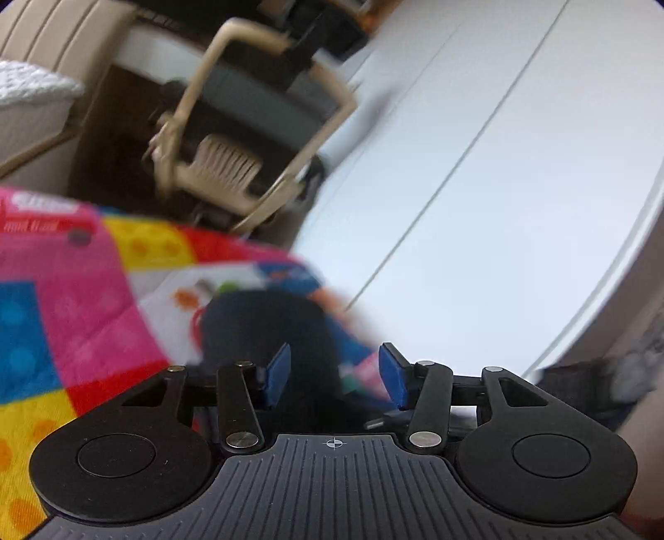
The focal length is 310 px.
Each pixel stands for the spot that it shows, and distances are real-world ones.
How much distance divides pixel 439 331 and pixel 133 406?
48.3 cm

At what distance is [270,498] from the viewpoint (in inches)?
1.73

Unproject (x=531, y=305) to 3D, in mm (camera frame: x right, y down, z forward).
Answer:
(282, 47, 370)

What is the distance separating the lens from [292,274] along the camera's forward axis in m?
0.45

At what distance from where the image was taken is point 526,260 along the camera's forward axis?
0.40m

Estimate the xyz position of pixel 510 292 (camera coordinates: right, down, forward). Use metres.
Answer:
(0.265, 0.029, 0.405)

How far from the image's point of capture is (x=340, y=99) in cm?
76.5

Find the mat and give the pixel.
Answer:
(62, 332)

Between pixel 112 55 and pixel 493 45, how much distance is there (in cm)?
120.1

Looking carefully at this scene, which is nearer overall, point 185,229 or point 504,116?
point 185,229

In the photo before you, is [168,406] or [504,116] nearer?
[168,406]

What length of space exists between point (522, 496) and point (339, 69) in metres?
1.45

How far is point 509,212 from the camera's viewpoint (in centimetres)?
44.0

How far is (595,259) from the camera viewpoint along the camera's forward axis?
11.96 inches

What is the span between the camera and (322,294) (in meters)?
0.46

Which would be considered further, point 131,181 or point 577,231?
point 131,181

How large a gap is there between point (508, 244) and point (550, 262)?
82mm

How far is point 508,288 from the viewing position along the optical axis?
409 mm
